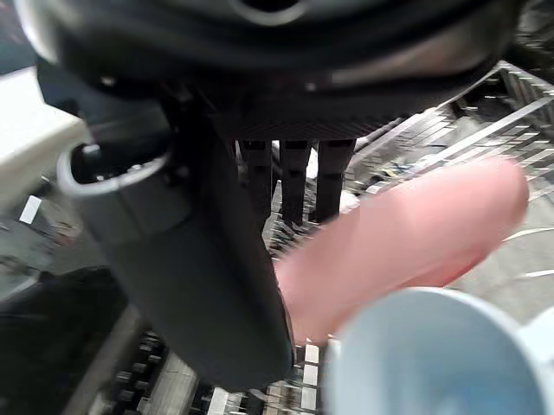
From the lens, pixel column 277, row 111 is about 57mm away.
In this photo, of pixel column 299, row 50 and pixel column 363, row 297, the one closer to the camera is pixel column 299, row 50.
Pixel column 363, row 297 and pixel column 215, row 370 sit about 87mm from each other.
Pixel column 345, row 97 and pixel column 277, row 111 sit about 15mm from each other.
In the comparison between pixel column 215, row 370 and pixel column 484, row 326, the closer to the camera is pixel column 215, row 370.
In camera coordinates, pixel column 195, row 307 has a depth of 64mm.
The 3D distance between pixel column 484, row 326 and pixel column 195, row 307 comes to 131mm.
